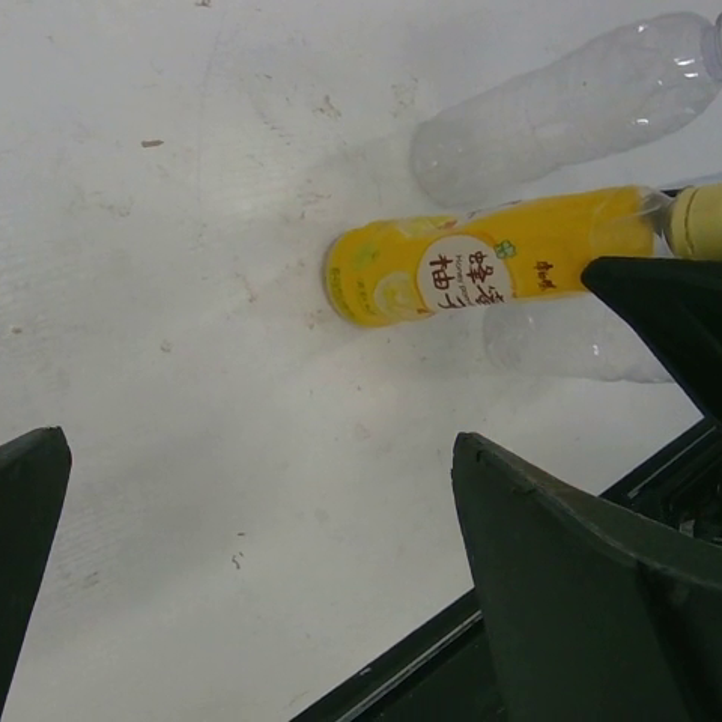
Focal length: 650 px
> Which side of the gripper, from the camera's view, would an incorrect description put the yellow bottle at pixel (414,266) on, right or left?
left
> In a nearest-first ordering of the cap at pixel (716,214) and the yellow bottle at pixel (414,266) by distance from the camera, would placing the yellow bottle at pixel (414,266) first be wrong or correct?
wrong
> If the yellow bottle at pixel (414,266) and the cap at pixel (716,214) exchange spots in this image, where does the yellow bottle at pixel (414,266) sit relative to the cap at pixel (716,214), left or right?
right
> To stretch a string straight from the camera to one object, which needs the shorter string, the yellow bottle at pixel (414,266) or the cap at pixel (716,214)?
the cap
